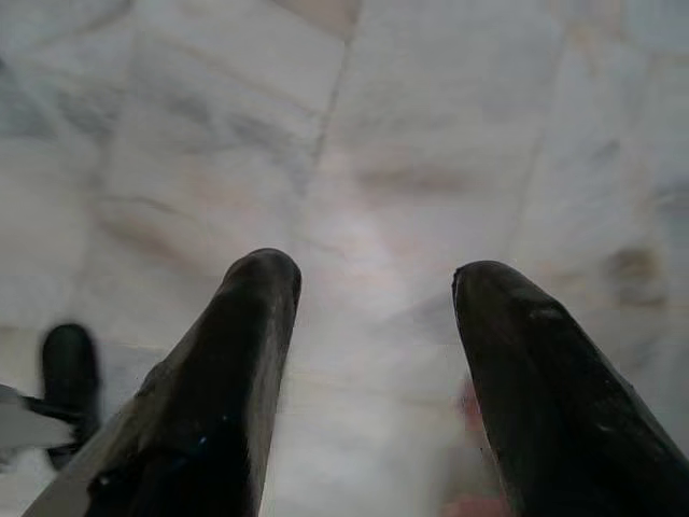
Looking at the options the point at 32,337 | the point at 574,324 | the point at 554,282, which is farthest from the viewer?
the point at 554,282

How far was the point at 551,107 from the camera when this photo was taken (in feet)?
2.40

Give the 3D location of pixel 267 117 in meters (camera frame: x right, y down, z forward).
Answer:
(-0.111, -0.205, 0.652)

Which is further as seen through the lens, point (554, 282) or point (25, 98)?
point (554, 282)

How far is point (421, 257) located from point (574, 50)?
1.545 ft

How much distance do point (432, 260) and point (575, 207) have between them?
302 millimetres

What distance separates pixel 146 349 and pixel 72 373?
0.10 m

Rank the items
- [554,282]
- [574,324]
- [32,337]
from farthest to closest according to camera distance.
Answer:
[554,282], [32,337], [574,324]

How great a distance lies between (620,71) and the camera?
0.79 m

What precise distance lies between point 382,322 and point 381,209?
17.3 centimetres

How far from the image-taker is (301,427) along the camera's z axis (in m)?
0.66

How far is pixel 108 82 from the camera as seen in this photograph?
631 millimetres

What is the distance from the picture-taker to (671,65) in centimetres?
81.0

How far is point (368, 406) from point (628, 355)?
1.768 feet

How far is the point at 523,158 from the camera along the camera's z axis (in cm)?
71.1

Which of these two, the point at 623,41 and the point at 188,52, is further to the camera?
the point at 623,41

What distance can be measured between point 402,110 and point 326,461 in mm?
551

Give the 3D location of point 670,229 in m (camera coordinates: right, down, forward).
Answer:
(0.632, -0.047, 0.824)

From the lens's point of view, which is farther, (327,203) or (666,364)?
(666,364)

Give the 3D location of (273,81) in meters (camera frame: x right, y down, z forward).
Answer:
(-0.101, -0.261, 0.653)

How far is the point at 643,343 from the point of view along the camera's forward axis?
833 mm

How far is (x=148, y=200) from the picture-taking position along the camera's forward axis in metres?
0.64

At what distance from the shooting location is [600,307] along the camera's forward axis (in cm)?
80.6
